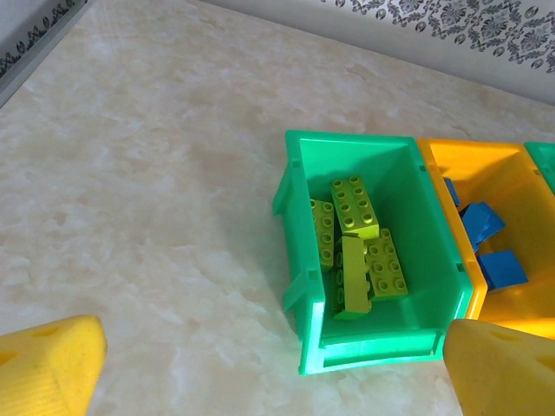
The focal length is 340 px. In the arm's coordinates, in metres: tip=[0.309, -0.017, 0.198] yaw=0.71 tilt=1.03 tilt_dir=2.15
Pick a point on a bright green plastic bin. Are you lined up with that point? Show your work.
Bright green plastic bin: at (340, 346)
Spot straight below the gripper: (217, 389)
Error right in the image ≈ 0.078 m
Error up in the image ≈ 0.025 m
Image right, in the arm's axes = (cos(yaw), sin(yaw)) = (cos(0.71), sin(0.71)) = (0.758, 0.652)
Image up, in the arm's axes = (-sin(yaw), cos(yaw)) = (-0.652, 0.758)
Move = error right × image right + error up × image up = 0.078 × (0.758, 0.652) + 0.025 × (-0.652, 0.758) = (0.043, 0.070) m
New position = tip + move = (0.309, -0.017) + (0.043, 0.070) = (0.352, 0.053) m
Length of the move = √(0.043² + 0.070²) = 0.082 m
Lined up (within 0.02 m)? 0.082 ≥ 0.02, so no
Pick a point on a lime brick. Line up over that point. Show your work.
Lime brick: at (384, 268)
Spot straight below the gripper: (217, 389)
Error right in the image ≈ 0.132 m
Error up in the image ≈ 0.095 m
Image right, in the arm's axes = (cos(yaw), sin(yaw)) = (cos(0.71), sin(0.71)) = (0.758, 0.652)
Image up, in the arm's axes = (-sin(yaw), cos(yaw)) = (-0.652, 0.758)
Move = error right × image right + error up × image up = 0.132 × (0.758, 0.652) + 0.095 × (-0.652, 0.758) = (0.038, 0.158) m
New position = tip + move = (0.309, -0.017) + (0.038, 0.158) = (0.347, 0.141) m
Length of the move = √(0.038² + 0.158²) = 0.163 m
Lined up before the move (within 0.02 m)? 0.163 ≥ 0.02, so no
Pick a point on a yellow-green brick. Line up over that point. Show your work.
Yellow-green brick: at (353, 207)
Spot straight below the gripper: (217, 389)
Error right in the image ≈ 0.104 m
Error up in the image ≈ 0.145 m
Image right, in the arm's axes = (cos(yaw), sin(yaw)) = (cos(0.71), sin(0.71)) = (0.758, 0.652)
Image up, in the arm's axes = (-sin(yaw), cos(yaw)) = (-0.652, 0.758)
Move = error right × image right + error up × image up = 0.104 × (0.758, 0.652) + 0.145 × (-0.652, 0.758) = (-0.016, 0.178) m
New position = tip + move = (0.309, -0.017) + (-0.016, 0.178) = (0.293, 0.161) m
Length of the move = √((-0.016)² + 0.178²) = 0.179 m
Lined up before the move (within 0.02 m)? 0.179 ≥ 0.02, so no
